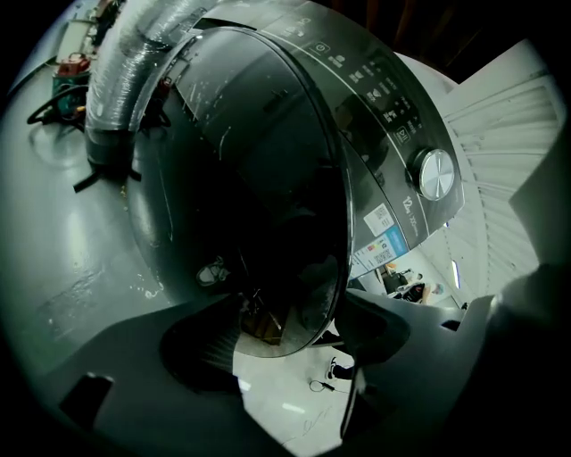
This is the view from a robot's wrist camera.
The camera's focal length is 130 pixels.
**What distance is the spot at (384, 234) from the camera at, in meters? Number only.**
0.164

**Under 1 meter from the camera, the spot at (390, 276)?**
No

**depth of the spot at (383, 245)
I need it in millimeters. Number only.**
173

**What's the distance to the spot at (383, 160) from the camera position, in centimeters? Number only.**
12.2

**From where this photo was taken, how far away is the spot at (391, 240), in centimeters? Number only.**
16.7

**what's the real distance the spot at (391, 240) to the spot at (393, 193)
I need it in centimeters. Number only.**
7.2

